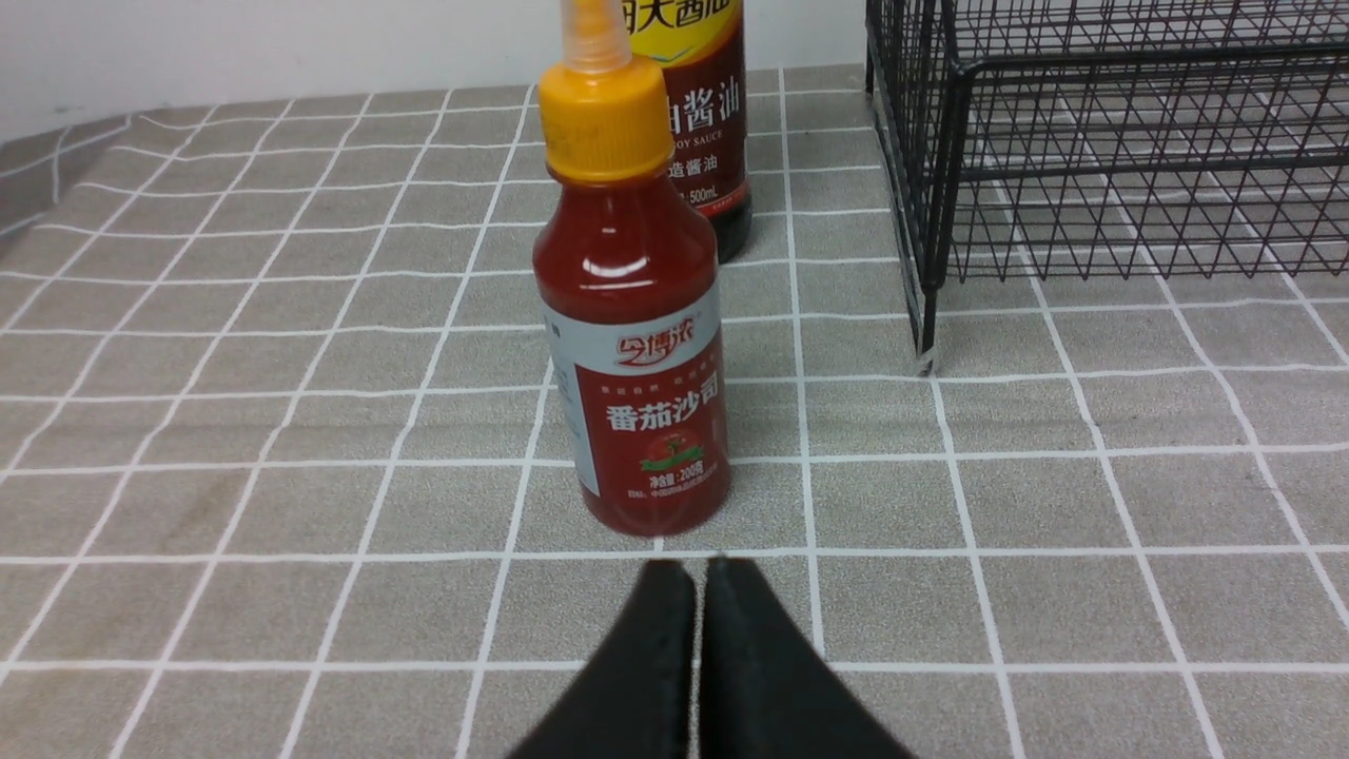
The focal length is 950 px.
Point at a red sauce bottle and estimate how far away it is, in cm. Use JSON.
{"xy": [638, 315], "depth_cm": 25.3}
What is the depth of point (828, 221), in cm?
45.7
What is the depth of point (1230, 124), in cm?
48.2
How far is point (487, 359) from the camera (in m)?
0.392
